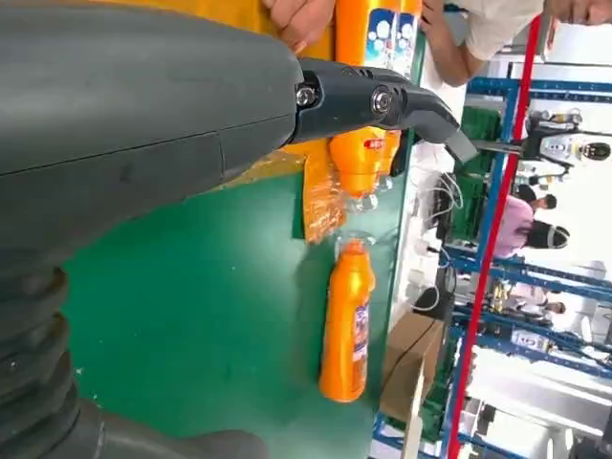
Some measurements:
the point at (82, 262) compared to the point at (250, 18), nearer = point at (82, 262)
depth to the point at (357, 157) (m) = 0.505
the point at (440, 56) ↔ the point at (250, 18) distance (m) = 0.663
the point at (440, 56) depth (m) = 0.928
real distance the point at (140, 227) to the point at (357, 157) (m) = 0.267
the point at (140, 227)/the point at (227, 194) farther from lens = point at (227, 194)
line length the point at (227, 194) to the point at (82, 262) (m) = 0.151
